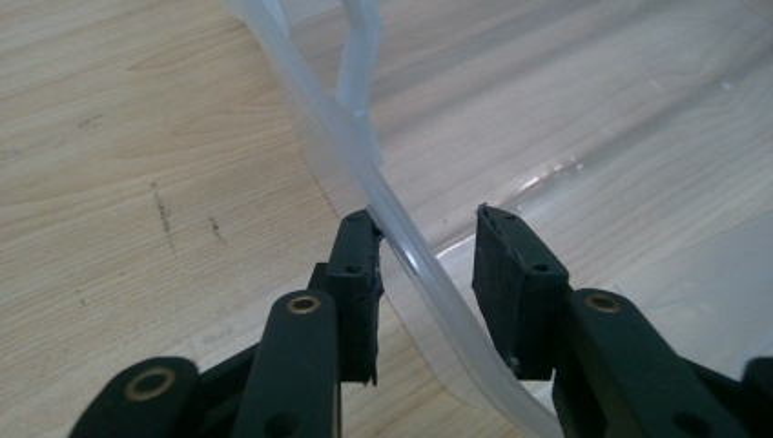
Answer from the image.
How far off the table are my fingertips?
2.8 inches

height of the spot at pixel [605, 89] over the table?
0.0 inches

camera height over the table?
7.0 inches

